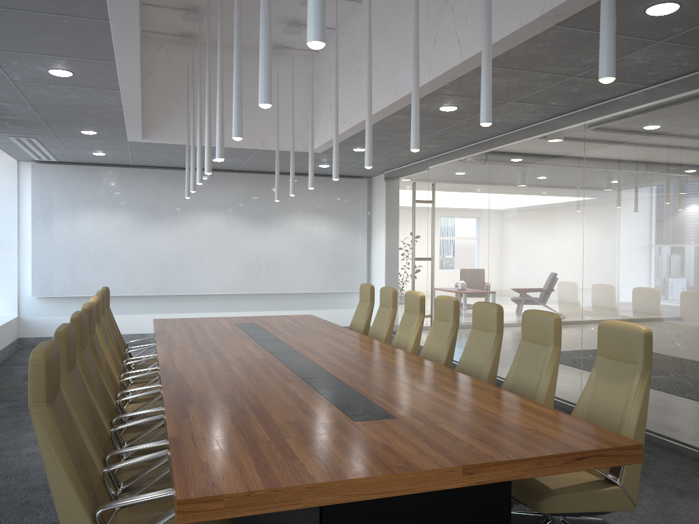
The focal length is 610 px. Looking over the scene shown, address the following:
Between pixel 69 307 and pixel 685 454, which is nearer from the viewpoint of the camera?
pixel 685 454

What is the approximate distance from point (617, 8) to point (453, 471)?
3.22 metres

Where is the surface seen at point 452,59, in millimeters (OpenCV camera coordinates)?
(909, -1779, 5321)

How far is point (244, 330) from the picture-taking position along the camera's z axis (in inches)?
289

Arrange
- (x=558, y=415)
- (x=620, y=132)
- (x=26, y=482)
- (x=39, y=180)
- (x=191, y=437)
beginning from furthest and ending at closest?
(x=39, y=180)
(x=620, y=132)
(x=26, y=482)
(x=558, y=415)
(x=191, y=437)

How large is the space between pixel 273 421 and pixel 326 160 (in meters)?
8.00

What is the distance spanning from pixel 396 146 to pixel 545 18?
5238mm

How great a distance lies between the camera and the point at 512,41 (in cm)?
466

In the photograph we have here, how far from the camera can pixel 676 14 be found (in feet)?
13.6

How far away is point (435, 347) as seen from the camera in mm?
6324

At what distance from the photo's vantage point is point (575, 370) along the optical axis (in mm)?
7027

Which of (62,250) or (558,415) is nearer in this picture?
(558,415)

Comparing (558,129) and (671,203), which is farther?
(558,129)

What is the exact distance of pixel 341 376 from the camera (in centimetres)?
471

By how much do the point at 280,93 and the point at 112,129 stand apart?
2662 mm

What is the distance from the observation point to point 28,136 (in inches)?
347

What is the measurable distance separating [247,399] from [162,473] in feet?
2.37

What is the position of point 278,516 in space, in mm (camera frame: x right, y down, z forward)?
(-497, 1790, 4261)

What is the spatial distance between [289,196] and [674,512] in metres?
9.64

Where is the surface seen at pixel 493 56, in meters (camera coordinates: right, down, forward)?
(1.20, -1.70, 5.03)

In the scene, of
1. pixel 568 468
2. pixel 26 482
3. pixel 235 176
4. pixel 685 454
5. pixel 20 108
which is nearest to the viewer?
pixel 568 468

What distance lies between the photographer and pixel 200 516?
2.39m

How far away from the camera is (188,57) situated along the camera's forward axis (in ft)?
30.0
